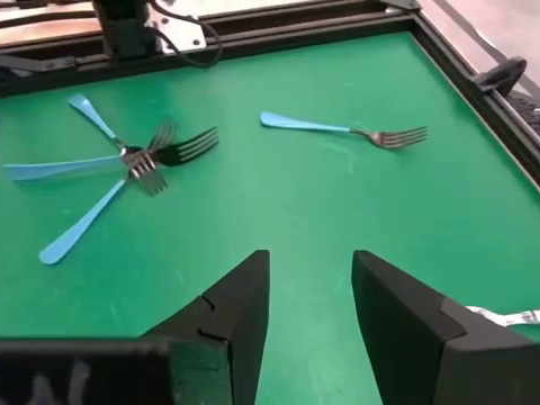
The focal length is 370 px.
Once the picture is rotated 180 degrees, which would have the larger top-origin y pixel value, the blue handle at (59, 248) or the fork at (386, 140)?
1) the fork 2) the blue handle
1
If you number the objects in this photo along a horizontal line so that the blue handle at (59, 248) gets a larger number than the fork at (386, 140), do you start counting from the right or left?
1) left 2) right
2
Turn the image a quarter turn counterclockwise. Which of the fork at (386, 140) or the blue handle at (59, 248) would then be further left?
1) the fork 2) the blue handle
1
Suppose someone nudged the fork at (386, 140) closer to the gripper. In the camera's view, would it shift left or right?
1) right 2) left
2
